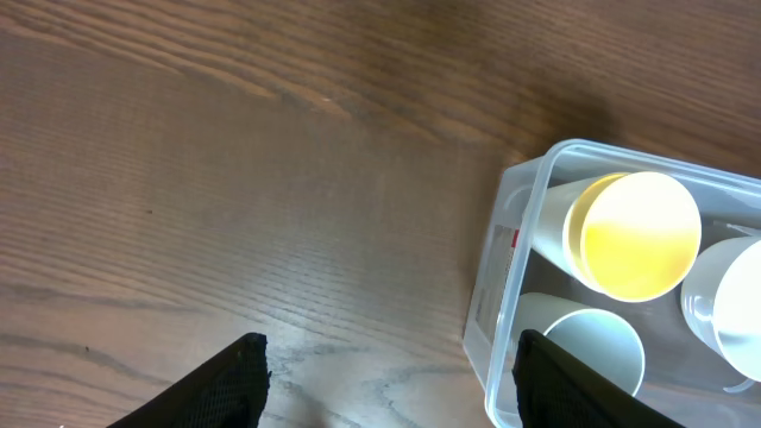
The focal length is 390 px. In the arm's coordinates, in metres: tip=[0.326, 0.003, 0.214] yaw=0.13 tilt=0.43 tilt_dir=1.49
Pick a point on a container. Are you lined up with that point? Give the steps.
Container: pixel (687, 373)
Going straight down, the gripper lands at: (357, 244)
Offset right in the image ~ 0.303 m
Offset up in the image ~ -0.118 m
Image right, in the arm's axes = (cos(yaw), sin(yaw)) = (cos(0.13), sin(0.13)) = (0.992, 0.130)
Image up, in the arm's axes = (-sin(yaw), cos(yaw)) = (-0.130, 0.992)
Move = offset right * image right + offset up * image up = 0.303 * (0.992, 0.130) + (-0.118) * (-0.130, 0.992) = (0.316, -0.078) m
Goal = tip + move = (0.326, 0.003) + (0.316, -0.078) = (0.642, -0.075) m
Length of the move = sqrt(0.316**2 + (-0.078)**2) = 0.325 m
Lined up (within 0.02 m)? 0.325 >= 0.02, so no
